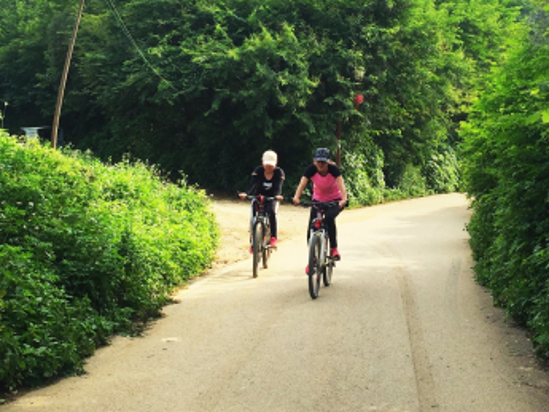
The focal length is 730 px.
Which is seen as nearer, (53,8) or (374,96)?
(374,96)

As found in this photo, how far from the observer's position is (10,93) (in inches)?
1594

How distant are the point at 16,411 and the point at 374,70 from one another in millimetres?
25364

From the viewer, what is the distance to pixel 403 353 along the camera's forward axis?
7.25m

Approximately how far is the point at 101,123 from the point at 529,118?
31.6m

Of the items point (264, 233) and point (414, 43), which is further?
point (414, 43)

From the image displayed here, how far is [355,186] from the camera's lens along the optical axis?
29338mm

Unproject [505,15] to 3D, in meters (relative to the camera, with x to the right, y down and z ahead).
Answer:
(13.27, -10.97, 40.43)

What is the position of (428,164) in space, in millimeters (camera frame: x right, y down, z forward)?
(7678, -2058, 35740)

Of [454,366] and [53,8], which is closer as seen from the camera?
[454,366]

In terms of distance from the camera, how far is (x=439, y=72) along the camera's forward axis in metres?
32.2

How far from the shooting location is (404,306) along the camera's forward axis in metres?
9.66

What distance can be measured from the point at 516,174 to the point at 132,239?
16.3 ft

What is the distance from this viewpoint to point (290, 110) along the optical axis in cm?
2789

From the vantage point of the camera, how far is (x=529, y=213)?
26.5ft

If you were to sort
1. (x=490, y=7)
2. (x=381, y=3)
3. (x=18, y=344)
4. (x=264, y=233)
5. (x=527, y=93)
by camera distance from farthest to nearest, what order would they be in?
(x=490, y=7) > (x=381, y=3) > (x=264, y=233) > (x=527, y=93) > (x=18, y=344)

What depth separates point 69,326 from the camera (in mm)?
7226

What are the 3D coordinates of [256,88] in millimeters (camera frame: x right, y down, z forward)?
(-629, -4358, 26847)

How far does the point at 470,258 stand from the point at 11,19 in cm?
3891

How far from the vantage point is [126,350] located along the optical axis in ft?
25.3

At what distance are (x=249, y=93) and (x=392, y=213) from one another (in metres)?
6.85

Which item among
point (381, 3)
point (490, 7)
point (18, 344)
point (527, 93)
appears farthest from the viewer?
point (490, 7)

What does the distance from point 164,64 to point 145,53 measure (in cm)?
104
